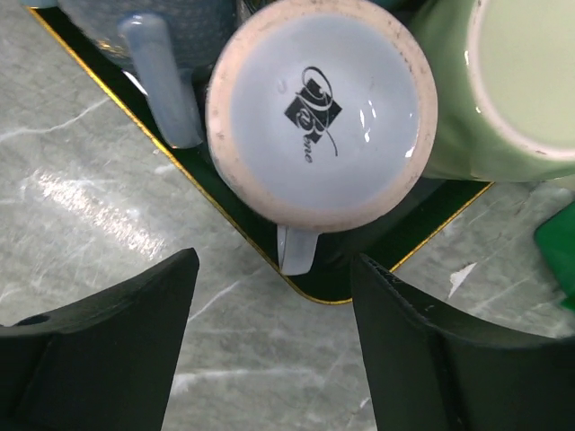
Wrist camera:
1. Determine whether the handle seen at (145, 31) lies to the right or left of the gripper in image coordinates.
left
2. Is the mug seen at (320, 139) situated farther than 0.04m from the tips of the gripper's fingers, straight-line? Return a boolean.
True
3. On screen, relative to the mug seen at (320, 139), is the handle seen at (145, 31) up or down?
up
